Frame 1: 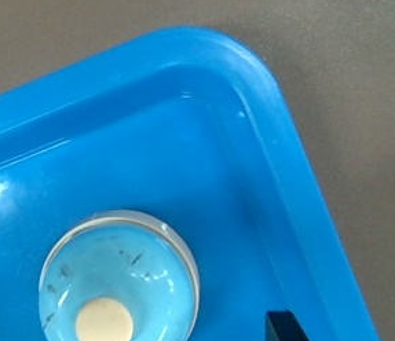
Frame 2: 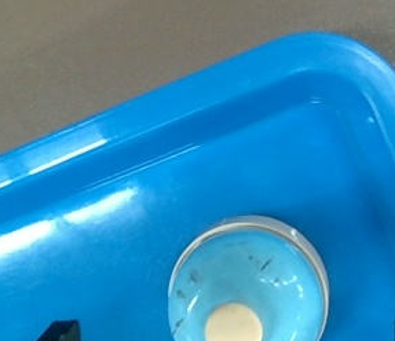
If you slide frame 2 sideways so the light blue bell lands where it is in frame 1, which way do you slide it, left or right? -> left
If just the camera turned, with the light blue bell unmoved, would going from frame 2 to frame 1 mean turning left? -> no
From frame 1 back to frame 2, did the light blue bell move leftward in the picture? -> no
